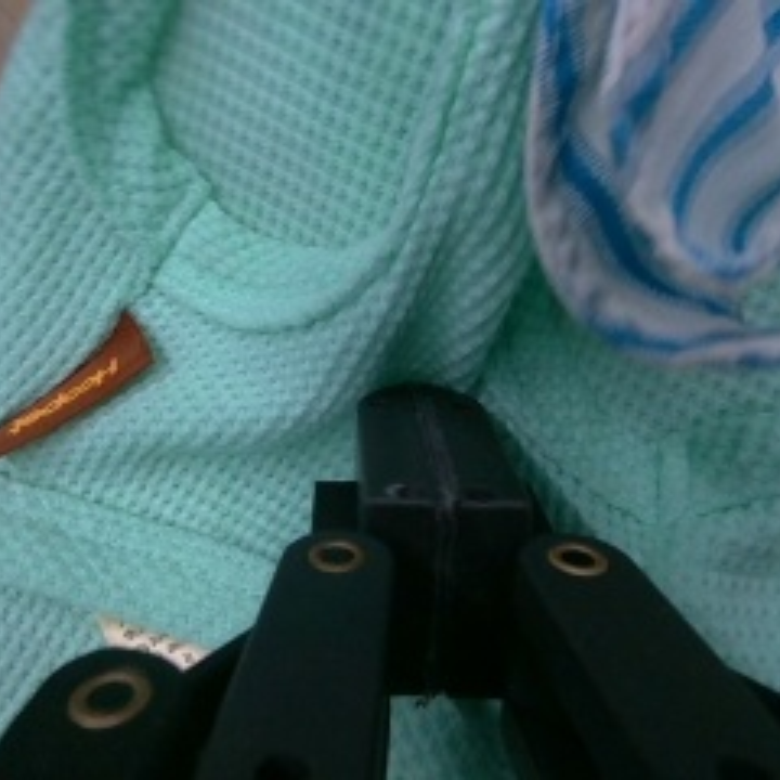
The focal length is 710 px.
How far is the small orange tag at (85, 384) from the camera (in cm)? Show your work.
Physical size ≈ 3.3 cm
Endpoints: (6, 454), (146, 332)
Apparent size = √((146 - 6)² + (454 - 332)²) = 186 px
Distance from the camera = focal length × physical size / apparent size = 710 × 3.3 / 186 = 12.6 cm
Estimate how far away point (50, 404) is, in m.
0.126
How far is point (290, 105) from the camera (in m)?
0.117
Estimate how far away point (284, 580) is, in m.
0.063
